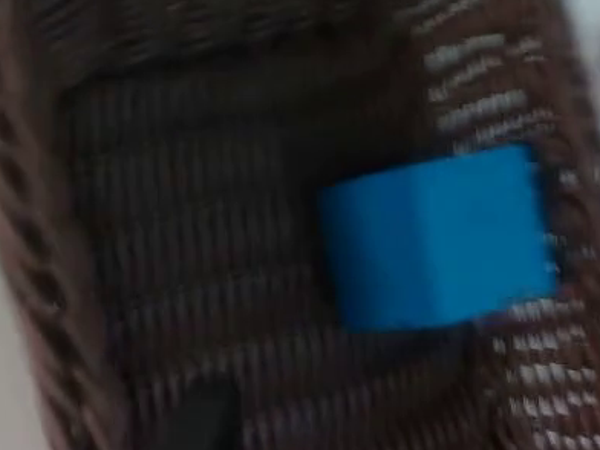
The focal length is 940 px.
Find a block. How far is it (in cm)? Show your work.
Position in the image: (436, 242)
Edges: (329, 264), (543, 223)
Apparent span = √((543 − 329)² + (264 − 223)²) = 218 px
Physical span ≈ 6.8 cm
Depth = focal length × physical span ÷ apparent span = 940 × 6.8 ÷ 218 = 29.3 cm
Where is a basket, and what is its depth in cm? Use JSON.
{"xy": [395, 5], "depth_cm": 32.8}
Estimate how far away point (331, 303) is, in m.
0.31
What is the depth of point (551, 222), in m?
0.30
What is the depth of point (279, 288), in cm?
30.3
